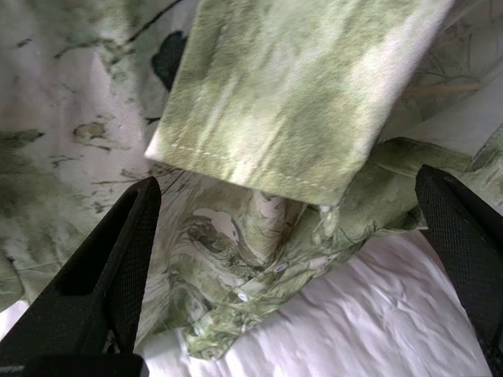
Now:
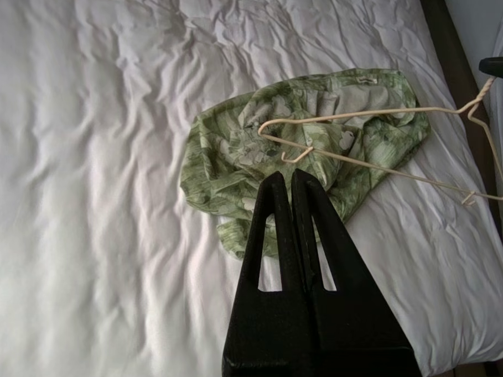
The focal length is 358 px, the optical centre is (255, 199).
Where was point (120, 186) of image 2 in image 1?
out of view
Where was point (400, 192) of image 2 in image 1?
[338, 285]
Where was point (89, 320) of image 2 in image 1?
out of view
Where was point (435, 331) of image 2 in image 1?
out of view
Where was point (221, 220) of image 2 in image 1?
out of view
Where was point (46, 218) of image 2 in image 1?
out of view
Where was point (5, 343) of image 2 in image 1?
out of view
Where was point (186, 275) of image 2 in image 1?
out of view
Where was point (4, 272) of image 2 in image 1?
out of view
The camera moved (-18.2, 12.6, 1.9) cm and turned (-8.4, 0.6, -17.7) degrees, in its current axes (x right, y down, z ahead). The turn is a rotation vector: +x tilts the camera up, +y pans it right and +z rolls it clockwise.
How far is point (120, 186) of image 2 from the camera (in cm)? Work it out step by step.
Match in image 1: out of view, so can't triangulate
Estimated depth ≈ 52.7 cm
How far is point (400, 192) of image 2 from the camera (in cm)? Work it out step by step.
Match in image 1: (338, 285)
Lens distortion: small
With the camera's turn undone = (338, 285) rotated by (8.4, -0.6, 17.7) degrees = (311, 251)
Parallax in x = 311 − 400 = -89 px
Pixels from centre = 311 − 255 = 56 px
Depth = (focal length × move right − pixels from centre × move ahead) ÷ parallax = (358 × (-18.2) − 56 × 1.9) ÷ (-89) = (-6515.6 − 106.4) ÷ (-89) = -6622 ÷ (-89) = 74.4 cm
